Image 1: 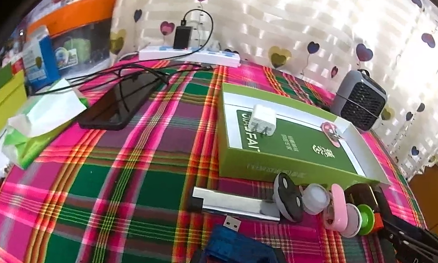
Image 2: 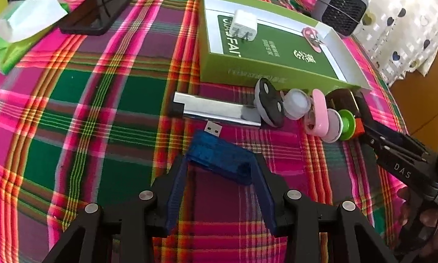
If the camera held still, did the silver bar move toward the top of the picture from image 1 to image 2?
Yes
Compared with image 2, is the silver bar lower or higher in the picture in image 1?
Lower
